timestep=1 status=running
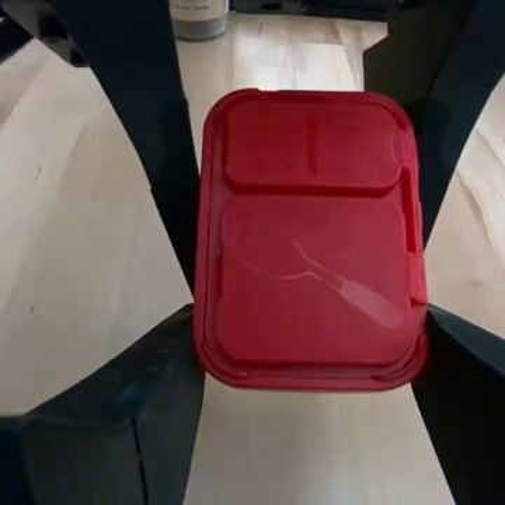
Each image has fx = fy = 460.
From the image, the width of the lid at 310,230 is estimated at 4.4 cm.
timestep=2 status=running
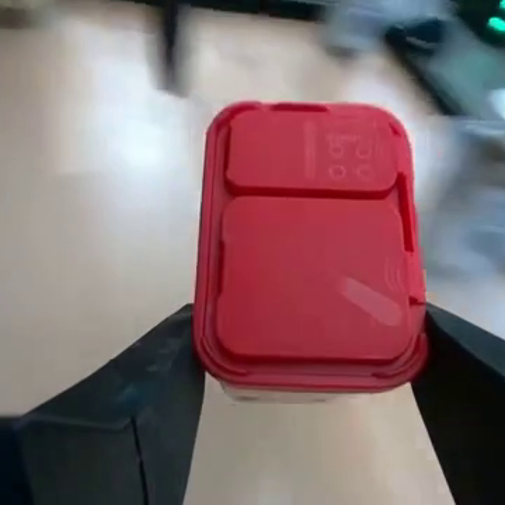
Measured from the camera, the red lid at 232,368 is 8.4 cm away.
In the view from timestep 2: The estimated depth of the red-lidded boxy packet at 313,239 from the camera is 8.9 cm.
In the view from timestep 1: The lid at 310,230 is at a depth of 8.9 cm.
